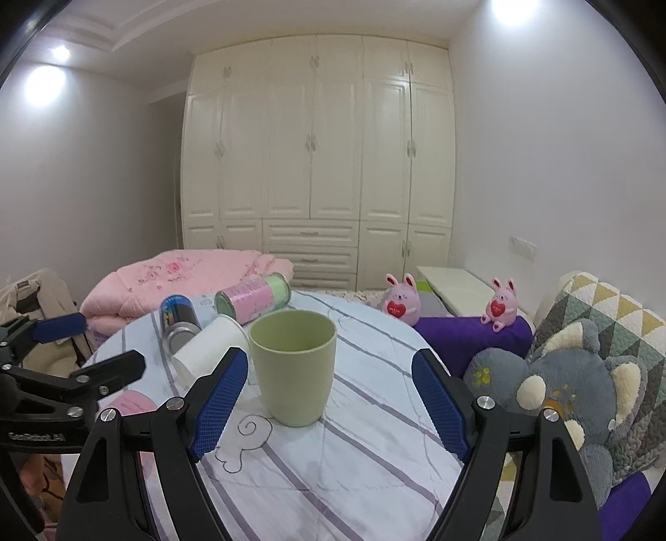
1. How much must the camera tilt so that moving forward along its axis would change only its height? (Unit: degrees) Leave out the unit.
74
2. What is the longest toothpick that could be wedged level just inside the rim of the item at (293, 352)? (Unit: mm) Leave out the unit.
72
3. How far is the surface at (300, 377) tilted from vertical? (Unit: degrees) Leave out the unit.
4
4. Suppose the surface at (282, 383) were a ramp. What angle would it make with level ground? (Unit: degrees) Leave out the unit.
86
